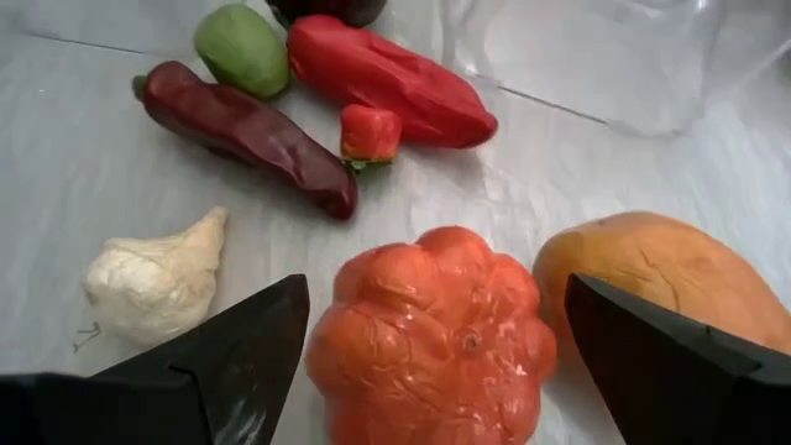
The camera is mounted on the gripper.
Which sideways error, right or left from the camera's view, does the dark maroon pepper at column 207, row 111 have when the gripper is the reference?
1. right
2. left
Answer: 2
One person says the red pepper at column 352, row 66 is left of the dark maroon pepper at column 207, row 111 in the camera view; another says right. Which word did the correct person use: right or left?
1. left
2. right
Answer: 2
